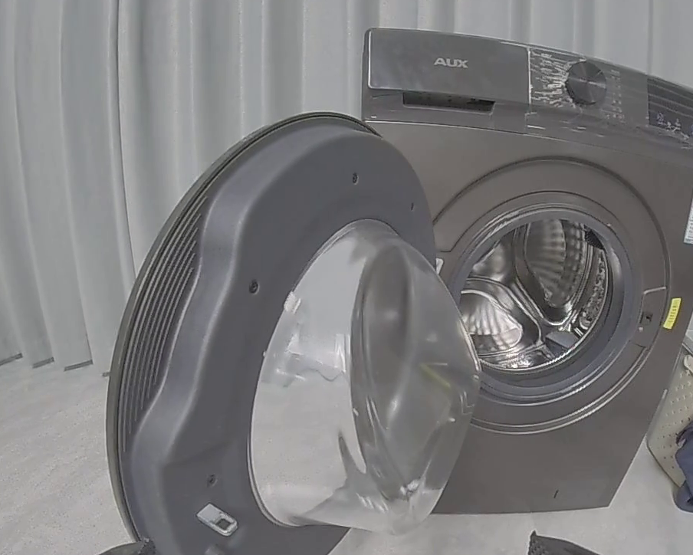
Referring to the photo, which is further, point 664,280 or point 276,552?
point 664,280

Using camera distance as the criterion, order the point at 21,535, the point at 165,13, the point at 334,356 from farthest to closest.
the point at 165,13, the point at 21,535, the point at 334,356

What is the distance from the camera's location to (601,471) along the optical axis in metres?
0.663

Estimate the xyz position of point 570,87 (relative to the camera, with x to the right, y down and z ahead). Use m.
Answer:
(0.295, -0.262, 0.478)

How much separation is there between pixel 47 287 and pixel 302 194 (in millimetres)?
1264

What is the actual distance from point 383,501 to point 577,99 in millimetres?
541

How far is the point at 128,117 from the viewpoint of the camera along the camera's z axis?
37.54 inches

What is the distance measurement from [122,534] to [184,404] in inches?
27.32

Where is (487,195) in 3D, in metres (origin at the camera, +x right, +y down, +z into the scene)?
(0.196, -0.118, 0.545)

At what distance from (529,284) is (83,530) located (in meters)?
1.088

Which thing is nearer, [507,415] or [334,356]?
[334,356]

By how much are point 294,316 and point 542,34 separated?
3.703 ft

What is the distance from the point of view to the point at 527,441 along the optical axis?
0.646 meters

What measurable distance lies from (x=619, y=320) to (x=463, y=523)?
495 millimetres

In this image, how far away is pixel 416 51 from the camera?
1.618 ft

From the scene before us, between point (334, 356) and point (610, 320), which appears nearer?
point (334, 356)

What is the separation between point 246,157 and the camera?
0.247 m

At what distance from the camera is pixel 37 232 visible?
105.5cm

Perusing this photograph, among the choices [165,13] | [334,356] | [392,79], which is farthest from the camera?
[165,13]

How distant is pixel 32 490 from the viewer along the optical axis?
2.228 feet

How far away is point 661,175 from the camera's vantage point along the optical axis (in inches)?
20.11

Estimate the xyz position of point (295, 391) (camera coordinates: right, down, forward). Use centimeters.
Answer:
(-3.2, 7.2, 24.5)

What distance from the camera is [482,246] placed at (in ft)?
1.833
